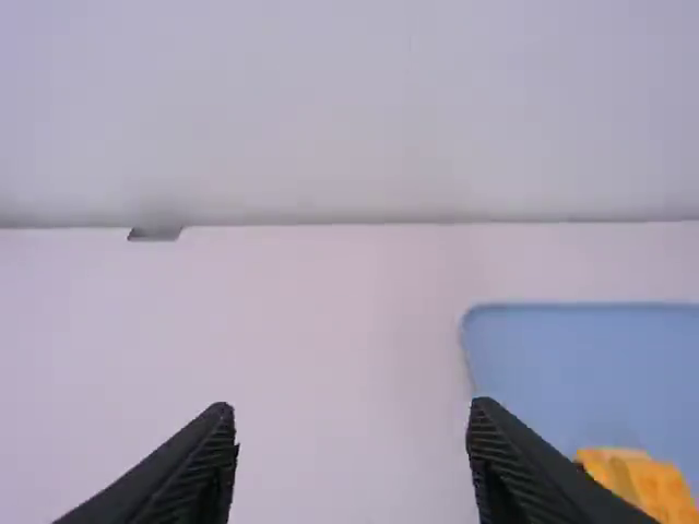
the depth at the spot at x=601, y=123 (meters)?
0.504 meters
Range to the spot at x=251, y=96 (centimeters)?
48.1 centimeters
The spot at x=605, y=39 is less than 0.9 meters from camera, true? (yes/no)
Yes
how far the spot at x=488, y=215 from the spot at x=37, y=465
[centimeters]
55.3 centimeters
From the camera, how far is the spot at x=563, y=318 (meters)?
0.441 meters
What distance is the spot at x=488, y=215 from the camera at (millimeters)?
590 millimeters
